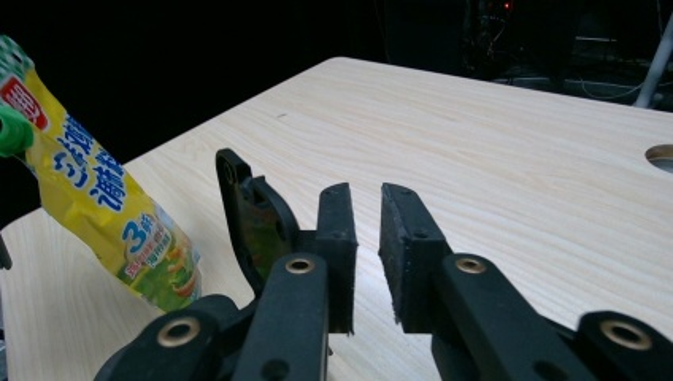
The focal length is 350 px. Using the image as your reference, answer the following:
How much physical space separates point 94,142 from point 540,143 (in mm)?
407

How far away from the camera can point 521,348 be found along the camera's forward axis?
0.157ft

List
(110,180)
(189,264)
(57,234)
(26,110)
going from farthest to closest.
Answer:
(57,234), (189,264), (110,180), (26,110)

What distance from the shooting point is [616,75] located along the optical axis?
1.580 m

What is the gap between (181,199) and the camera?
40.7cm

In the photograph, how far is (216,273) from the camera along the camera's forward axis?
307 millimetres

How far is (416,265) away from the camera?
76 millimetres

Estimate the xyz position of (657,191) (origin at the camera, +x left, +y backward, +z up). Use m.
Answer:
(-0.270, -0.287, -0.001)

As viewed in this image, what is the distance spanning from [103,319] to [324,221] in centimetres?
30.1

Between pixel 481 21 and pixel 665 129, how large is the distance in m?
1.536

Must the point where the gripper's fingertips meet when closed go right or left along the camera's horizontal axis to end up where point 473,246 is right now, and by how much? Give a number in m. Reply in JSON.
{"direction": "right", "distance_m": 0.103}

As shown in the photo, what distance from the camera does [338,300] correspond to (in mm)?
79

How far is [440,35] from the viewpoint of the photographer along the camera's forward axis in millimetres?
1424

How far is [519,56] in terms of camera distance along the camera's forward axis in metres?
1.734

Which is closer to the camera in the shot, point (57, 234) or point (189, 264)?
point (189, 264)

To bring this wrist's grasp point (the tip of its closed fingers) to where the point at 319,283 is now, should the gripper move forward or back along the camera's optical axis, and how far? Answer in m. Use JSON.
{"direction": "back", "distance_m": 0.047}

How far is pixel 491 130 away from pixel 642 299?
0.736 feet

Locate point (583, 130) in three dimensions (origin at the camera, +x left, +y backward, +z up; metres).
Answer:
(-0.265, -0.367, 0.063)

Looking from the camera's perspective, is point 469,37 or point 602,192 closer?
point 602,192

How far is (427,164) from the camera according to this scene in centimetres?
37.2

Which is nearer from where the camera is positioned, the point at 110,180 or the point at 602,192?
the point at 110,180

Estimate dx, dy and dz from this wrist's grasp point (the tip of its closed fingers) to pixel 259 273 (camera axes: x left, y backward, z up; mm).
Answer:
(46, -56, -34)

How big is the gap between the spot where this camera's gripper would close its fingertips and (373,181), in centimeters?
25.5

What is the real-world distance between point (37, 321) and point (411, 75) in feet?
1.809

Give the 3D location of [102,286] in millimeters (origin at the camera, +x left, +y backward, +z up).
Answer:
(219, -321, -91)

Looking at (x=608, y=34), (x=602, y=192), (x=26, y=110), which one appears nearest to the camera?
(x=26, y=110)

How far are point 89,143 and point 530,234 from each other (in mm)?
338
